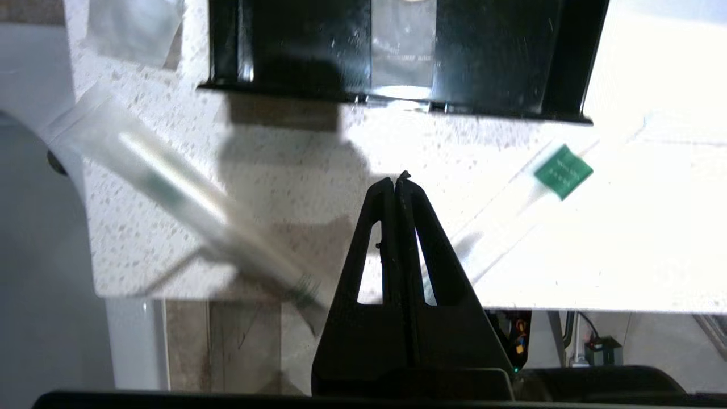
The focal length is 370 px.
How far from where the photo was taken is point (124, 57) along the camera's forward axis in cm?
22.3

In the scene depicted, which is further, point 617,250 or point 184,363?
point 184,363

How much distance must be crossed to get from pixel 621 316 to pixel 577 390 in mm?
1021

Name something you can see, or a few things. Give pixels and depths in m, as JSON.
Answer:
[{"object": "open drawer box", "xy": [398, 57], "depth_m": 0.231}]

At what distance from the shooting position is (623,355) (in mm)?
1237

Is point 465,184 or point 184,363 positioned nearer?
point 465,184

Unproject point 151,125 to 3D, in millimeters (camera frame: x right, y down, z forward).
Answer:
(-134, -52, 235)

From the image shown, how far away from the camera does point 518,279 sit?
0.27 meters

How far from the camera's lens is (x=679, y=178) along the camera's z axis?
0.26m

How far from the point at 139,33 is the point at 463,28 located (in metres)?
0.19

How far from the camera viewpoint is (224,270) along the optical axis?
259 mm

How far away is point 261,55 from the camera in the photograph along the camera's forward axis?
0.734 ft

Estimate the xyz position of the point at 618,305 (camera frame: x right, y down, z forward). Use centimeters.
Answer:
(19.6, 7.5, 27.8)

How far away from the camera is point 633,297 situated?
0.28m

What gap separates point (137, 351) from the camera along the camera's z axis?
1.705 ft

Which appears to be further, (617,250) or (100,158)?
(617,250)

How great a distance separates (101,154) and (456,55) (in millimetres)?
229

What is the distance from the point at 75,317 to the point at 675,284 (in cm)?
115.6
